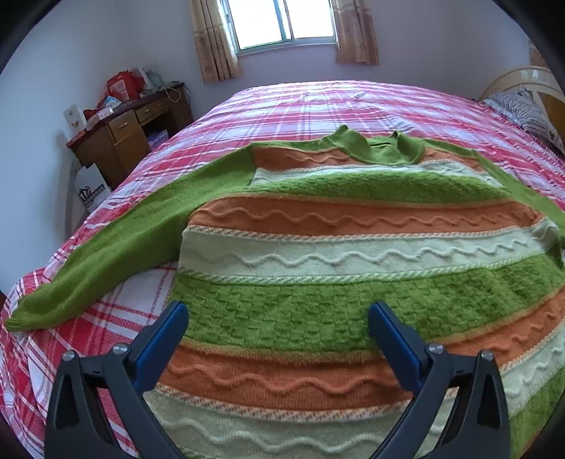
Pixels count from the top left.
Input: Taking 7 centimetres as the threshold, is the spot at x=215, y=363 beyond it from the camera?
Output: Yes.
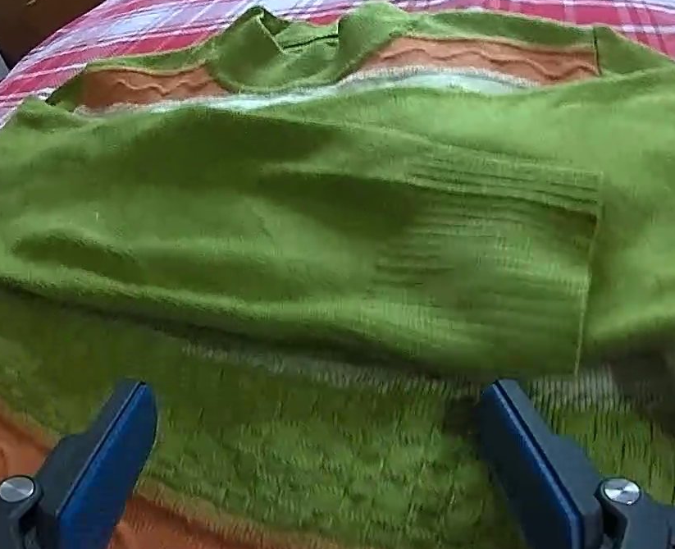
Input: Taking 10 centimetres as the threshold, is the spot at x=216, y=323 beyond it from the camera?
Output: Yes.
